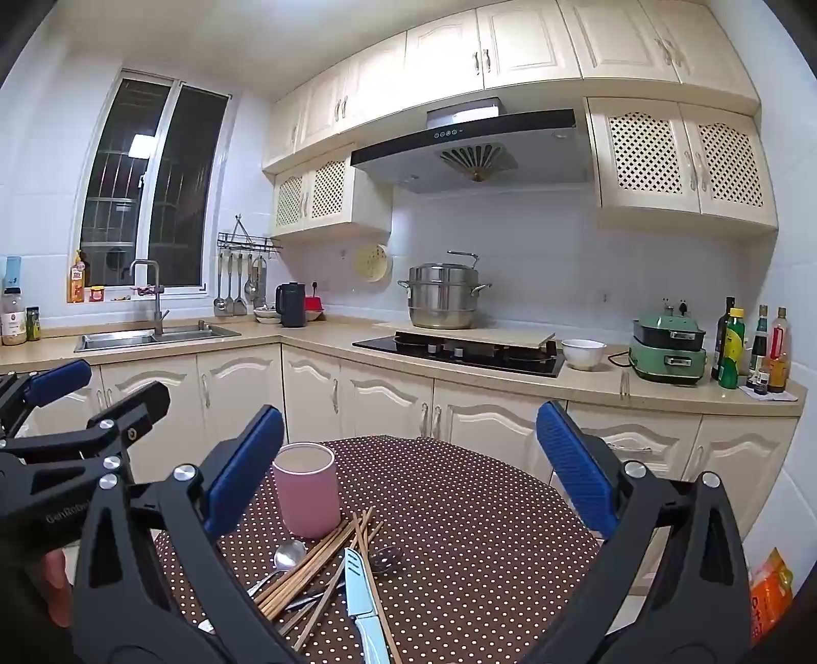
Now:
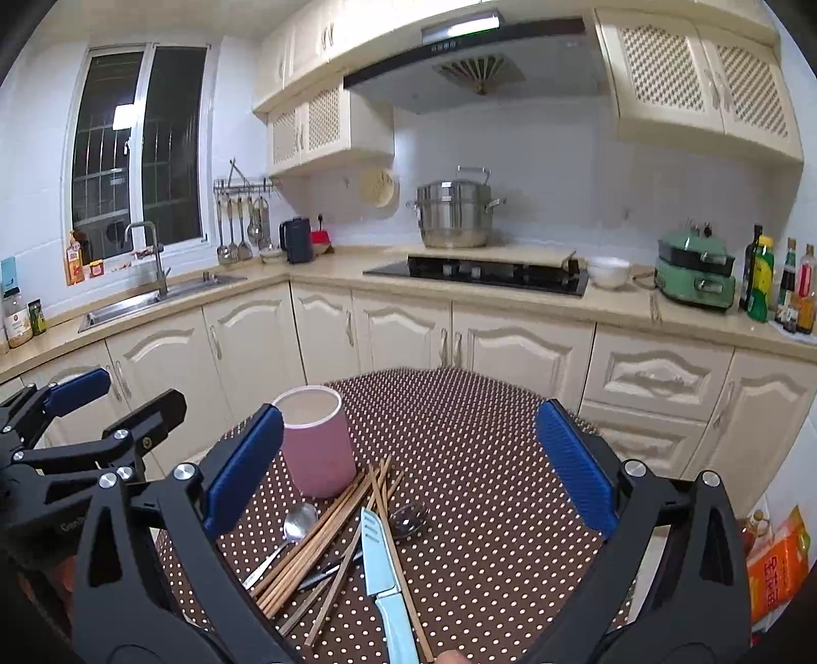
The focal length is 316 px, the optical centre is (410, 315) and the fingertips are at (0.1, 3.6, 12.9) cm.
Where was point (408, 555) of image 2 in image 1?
[385, 587]
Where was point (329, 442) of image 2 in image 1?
[319, 490]
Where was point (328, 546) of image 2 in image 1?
[314, 577]
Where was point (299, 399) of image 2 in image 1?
[296, 451]
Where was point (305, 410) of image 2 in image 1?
[298, 462]
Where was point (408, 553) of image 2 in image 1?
[385, 586]
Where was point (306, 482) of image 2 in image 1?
[295, 524]
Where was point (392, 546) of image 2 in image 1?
[371, 579]
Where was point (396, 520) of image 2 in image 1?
[375, 559]
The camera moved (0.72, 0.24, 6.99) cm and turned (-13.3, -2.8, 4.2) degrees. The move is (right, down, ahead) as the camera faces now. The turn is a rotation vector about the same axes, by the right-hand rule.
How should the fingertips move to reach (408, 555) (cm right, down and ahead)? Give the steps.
Same point in image 1: (385, 587)
Lens distortion: too large to triangulate
Depth by eye ≈ 24.0 cm
Right of the camera ≈ -0.1 cm
Down from the camera ≈ 23.3 cm
From the fingertips = (right, down, depth) - fingertips = (-0.1, 23.3, 24.0) - (0.1, 3.6, 12.9) = (-0.2, 19.7, 11.1) cm
Would closing now pinch that exact spot? no
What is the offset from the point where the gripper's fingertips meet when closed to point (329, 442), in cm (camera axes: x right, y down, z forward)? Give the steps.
Same point in image 1: (319, 490)
Lens distortion: too large to triangulate
Depth by eye ≈ 30.3 cm
Right of the camera ≈ -8.4 cm
Down from the camera ≈ 13.3 cm
From the fingertips = (right, down, depth) - fingertips = (-8.4, 13.3, 30.3) - (0.1, 3.6, 12.9) = (-8.5, 9.7, 17.4) cm
Would closing now pinch that exact spot? no
